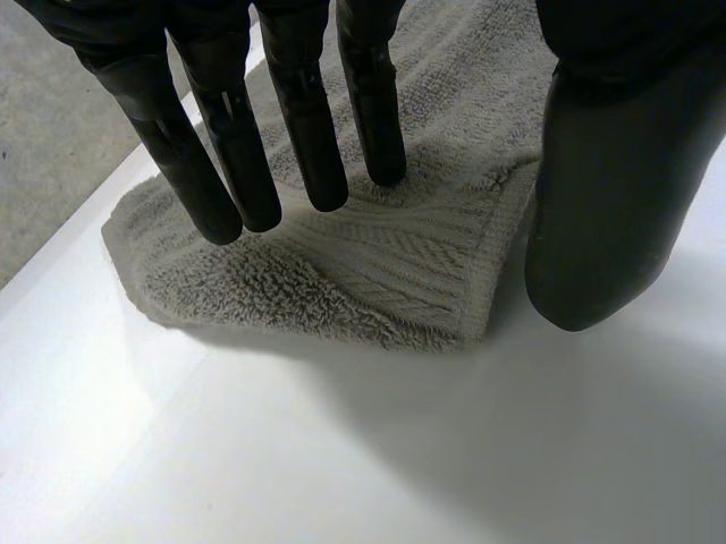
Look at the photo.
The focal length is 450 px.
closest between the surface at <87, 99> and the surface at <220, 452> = surface at <220, 452>
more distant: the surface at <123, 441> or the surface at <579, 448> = surface at <123, 441>
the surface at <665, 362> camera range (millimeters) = 127
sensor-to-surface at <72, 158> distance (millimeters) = 593
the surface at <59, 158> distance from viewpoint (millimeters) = 584
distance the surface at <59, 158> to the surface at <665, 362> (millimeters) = 694
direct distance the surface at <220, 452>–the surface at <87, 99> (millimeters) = 594
